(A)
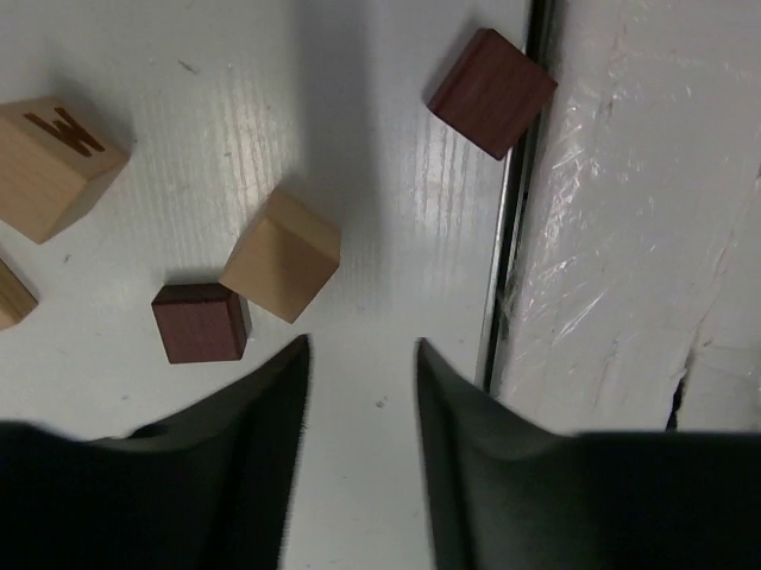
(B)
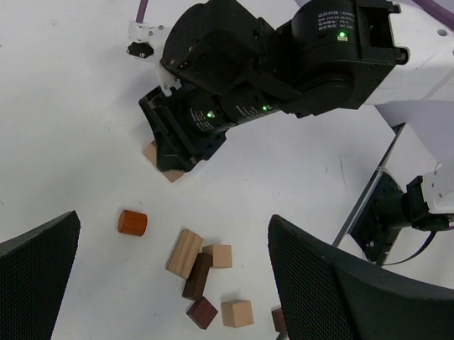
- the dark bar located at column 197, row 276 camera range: 422 mm
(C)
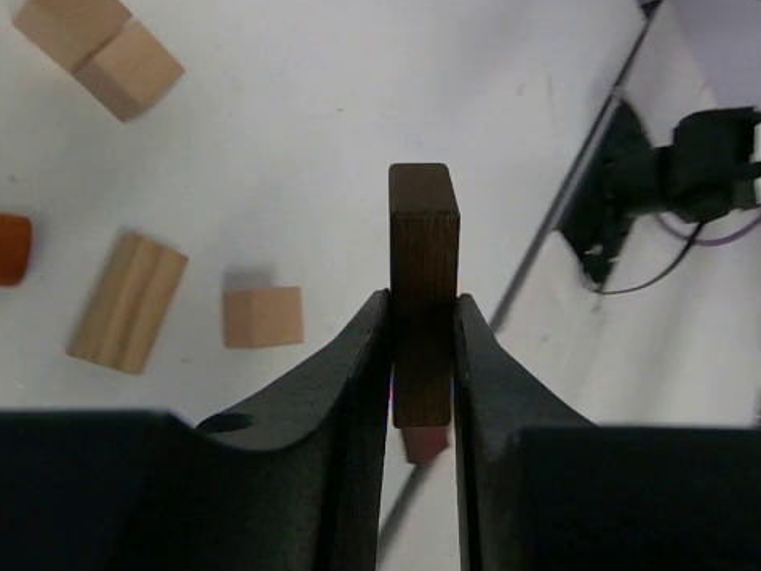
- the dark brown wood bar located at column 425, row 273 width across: 14 mm
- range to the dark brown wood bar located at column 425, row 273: 136 mm
